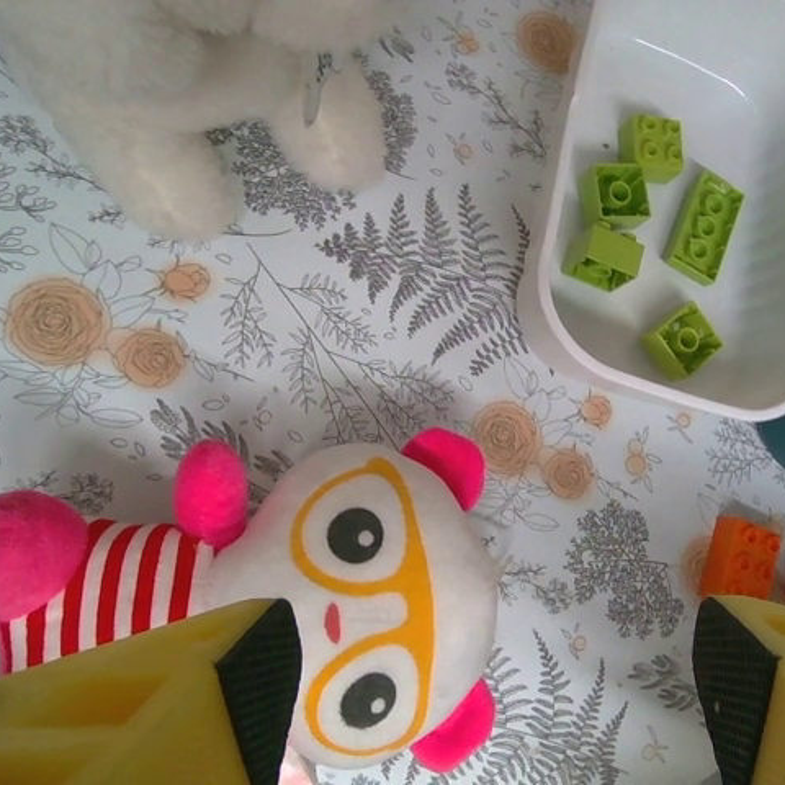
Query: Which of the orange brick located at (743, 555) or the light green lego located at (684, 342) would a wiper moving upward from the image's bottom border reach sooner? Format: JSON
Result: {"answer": "the orange brick"}
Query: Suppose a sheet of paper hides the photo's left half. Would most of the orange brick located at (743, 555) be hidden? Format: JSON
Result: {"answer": "no"}
